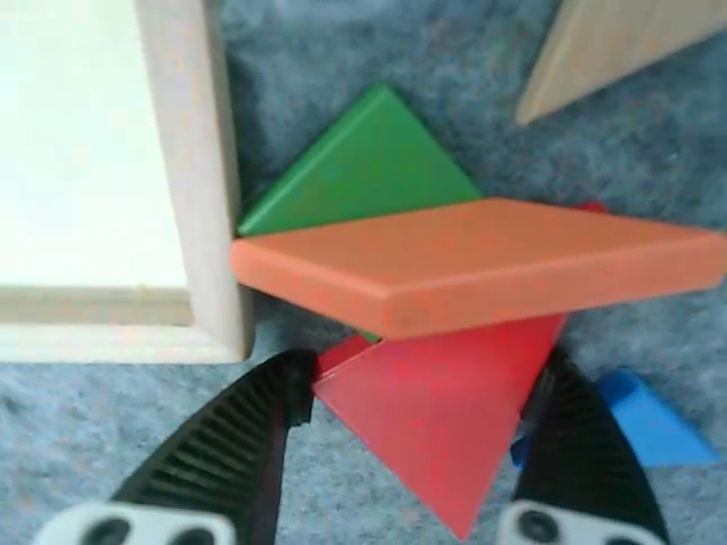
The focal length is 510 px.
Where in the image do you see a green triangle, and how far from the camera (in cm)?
(364, 159), 8.5 cm

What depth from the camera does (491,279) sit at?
2.63 inches

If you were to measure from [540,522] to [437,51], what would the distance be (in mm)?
71

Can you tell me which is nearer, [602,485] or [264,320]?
[602,485]

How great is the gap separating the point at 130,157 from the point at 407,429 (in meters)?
0.077

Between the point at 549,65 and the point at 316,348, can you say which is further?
the point at 316,348

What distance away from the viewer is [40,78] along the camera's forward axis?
0.082 meters

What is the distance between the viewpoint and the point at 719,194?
91 millimetres

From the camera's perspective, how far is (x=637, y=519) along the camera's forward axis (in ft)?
0.244

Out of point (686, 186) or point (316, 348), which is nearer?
point (686, 186)

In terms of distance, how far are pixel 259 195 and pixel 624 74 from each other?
6.3 centimetres

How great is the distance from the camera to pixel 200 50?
7.3 cm

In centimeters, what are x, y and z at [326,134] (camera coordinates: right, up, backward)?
(-0.5, 2.2, -8.6)

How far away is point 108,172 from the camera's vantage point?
0.297 ft

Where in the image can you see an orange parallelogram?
(477, 261)

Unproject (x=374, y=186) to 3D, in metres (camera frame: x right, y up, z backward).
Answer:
(0.003, 0.013, -0.087)

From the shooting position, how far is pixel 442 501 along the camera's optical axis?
0.119 m

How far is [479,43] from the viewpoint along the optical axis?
0.261 ft

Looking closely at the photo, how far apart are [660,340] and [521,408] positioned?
3.2cm

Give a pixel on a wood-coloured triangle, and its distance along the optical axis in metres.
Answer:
(608, 39), 0.076 metres

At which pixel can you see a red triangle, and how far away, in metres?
(437, 421), 0.111 metres
